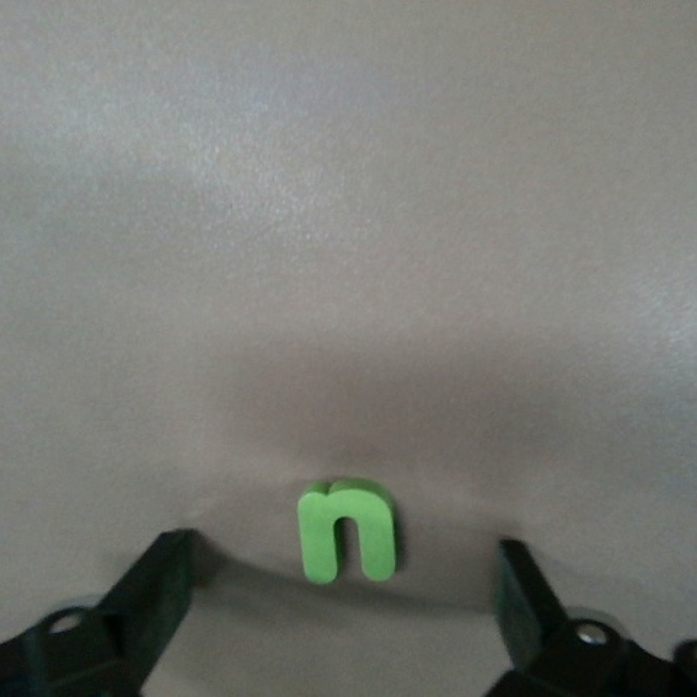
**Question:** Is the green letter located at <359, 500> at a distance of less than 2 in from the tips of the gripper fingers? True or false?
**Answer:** True

